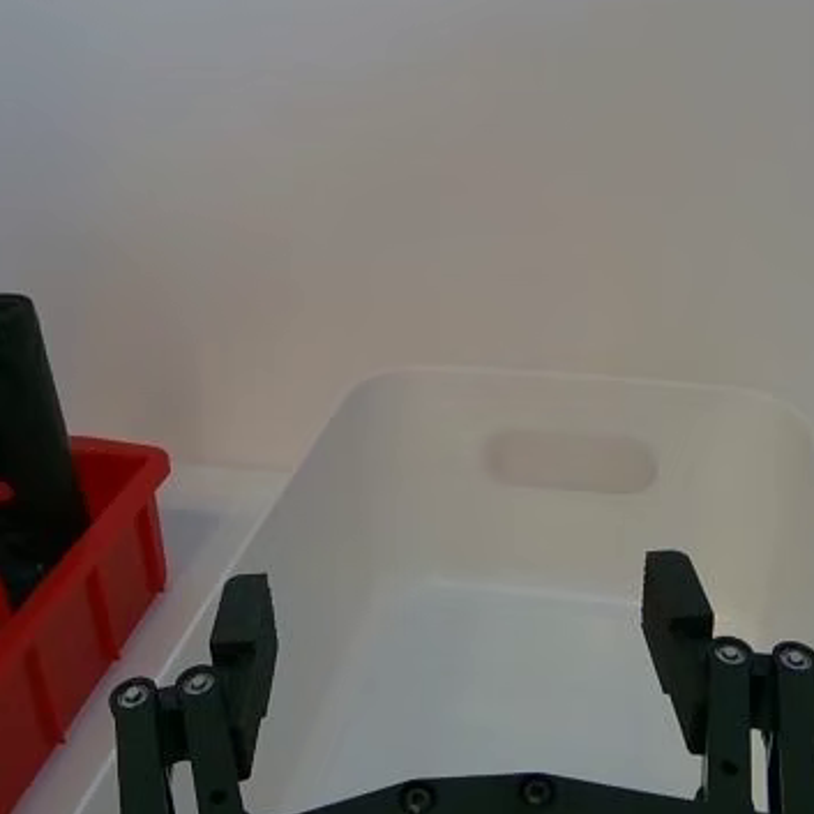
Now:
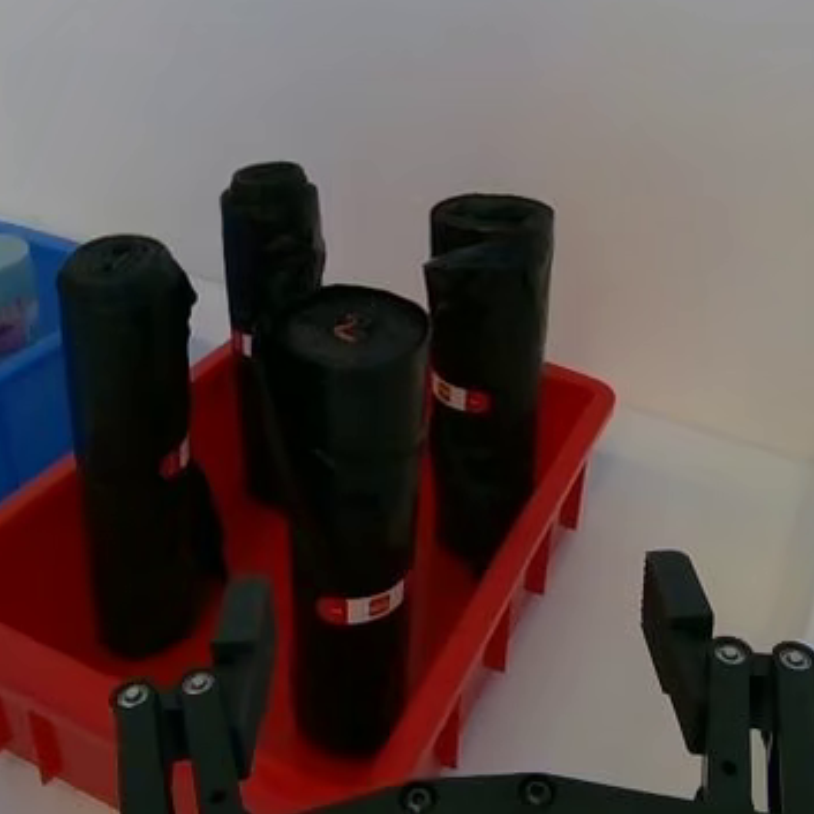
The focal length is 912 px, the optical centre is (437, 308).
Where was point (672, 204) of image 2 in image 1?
[221, 273]
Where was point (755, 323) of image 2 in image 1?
[320, 367]
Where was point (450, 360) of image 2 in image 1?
out of view
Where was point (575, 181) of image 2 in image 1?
[135, 266]
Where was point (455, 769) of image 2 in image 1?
out of view
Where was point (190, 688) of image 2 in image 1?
on the gripper
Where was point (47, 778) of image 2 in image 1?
out of view
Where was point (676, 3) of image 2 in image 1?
[173, 97]
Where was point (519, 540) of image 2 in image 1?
[32, 611]
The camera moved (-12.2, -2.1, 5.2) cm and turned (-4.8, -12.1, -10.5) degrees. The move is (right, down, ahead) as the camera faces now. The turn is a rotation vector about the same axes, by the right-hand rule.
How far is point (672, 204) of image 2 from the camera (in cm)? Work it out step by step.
Same point in image 1: (221, 273)
Lens distortion: small
Without the rotation = (221, 273) rotated by (4.8, 12.1, 10.5) degrees = (432, 177)
Shift in x = 432 - 672 = -240 px
Pixels from centre = 432 - 437 = -5 px
Depth = (focal length × move right - pixels from centre × move ahead) / shift = (912 × (-12.2) - (-5) × 5.2) / (-240) = (-11126.4 - (-26)) / (-240) = -11100.4 / (-240) = 46.3 cm
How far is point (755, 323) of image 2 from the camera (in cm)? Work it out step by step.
Same point in image 1: (320, 367)
Lens distortion: small
Without the rotation = (320, 367) rotated by (4.8, 12.1, 10.5) degrees = (511, 286)
Shift in x = 511 - 755 = -244 px
Pixels from centre = 511 - 437 = 74 px
Depth = (focal length × move right - pixels from centre × move ahead) / shift = (912 × (-12.2) - 74 × 5.2) / (-244) = (-11126.4 - 384.8) / (-244) = -11511.2 / (-244) = 47.2 cm
